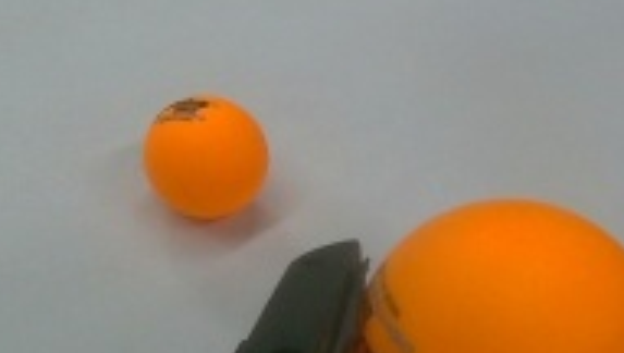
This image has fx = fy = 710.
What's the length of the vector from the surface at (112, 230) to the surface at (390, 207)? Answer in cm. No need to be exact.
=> About 10 centimetres.
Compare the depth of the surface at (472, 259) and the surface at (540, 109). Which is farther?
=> The surface at (540, 109).
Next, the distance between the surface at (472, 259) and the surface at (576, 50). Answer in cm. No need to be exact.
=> About 34 centimetres.
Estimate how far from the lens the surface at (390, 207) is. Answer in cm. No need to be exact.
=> About 27 centimetres.
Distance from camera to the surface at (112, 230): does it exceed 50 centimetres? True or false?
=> False.
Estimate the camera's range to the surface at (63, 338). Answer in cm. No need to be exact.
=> About 21 centimetres.
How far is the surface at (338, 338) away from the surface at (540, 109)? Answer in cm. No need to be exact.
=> About 28 centimetres.
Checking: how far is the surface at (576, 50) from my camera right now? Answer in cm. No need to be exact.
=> About 38 centimetres.
